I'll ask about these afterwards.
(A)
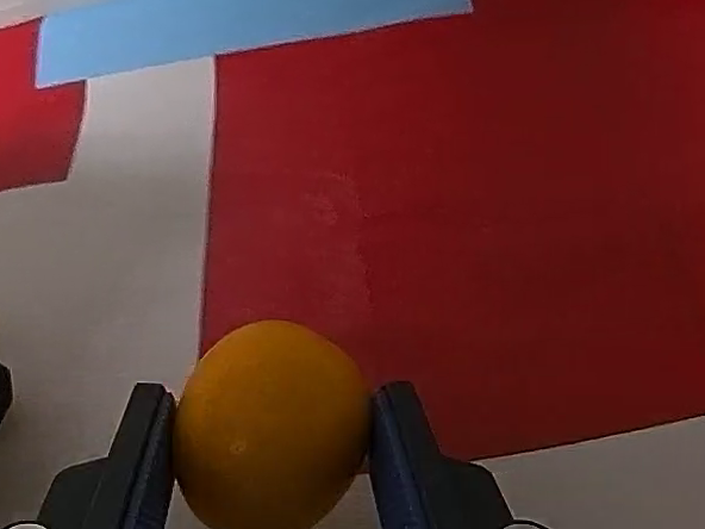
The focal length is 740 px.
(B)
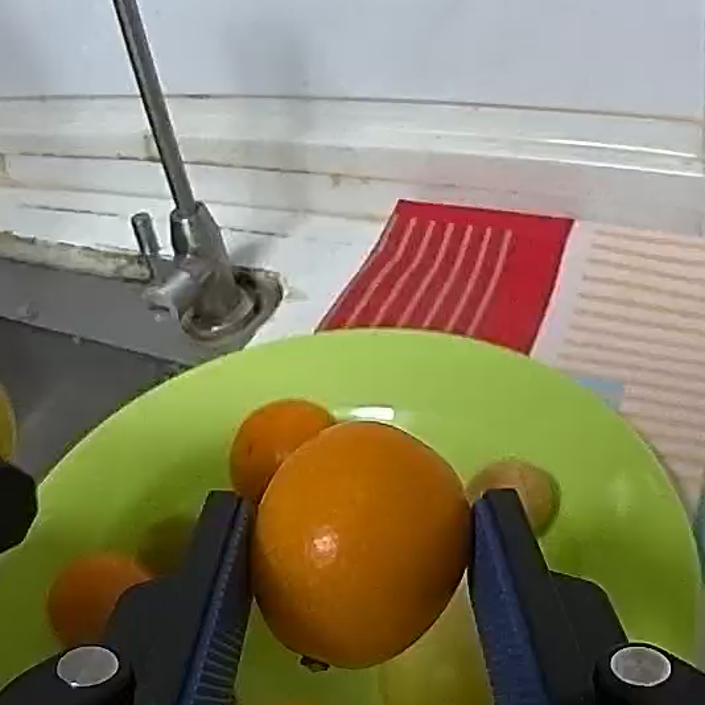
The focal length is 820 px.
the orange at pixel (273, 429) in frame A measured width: 2.9 centimetres
